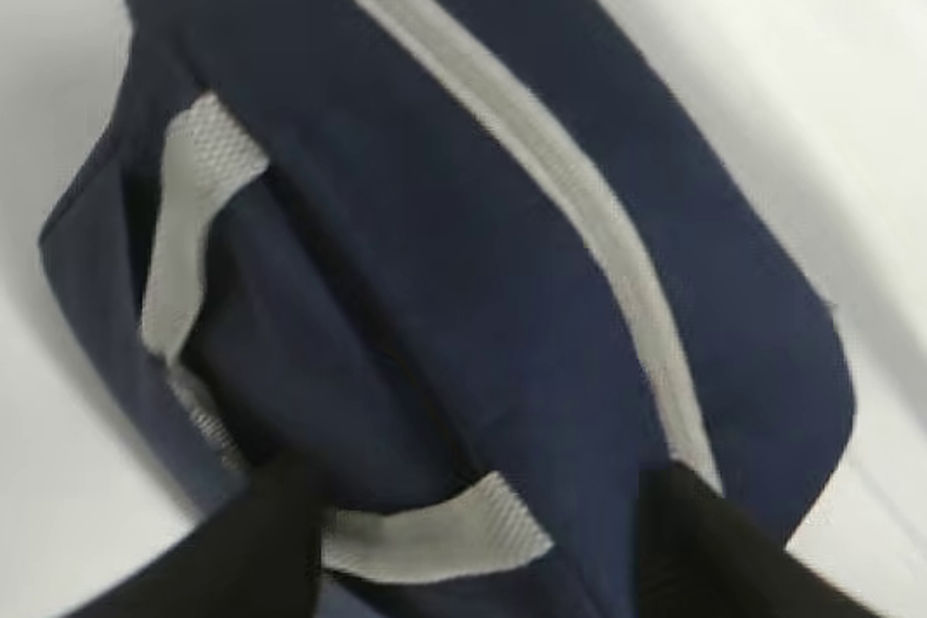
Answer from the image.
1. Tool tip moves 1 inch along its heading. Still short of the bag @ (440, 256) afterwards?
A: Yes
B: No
A
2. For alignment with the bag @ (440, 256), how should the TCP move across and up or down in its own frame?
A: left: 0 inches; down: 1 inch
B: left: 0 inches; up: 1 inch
B
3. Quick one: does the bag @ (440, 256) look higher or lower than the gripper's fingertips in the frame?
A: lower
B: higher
B
